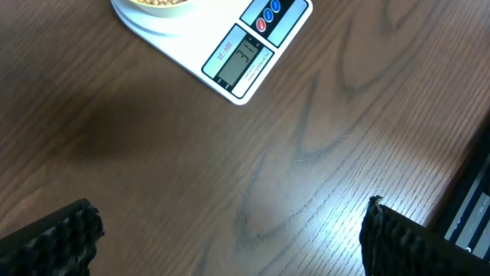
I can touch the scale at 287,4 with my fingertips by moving 6.2 cm right, 5.1 cm up and 27.7 cm forward.
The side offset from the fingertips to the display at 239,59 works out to 0.7 cm right.
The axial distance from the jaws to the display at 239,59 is 23.9 cm.
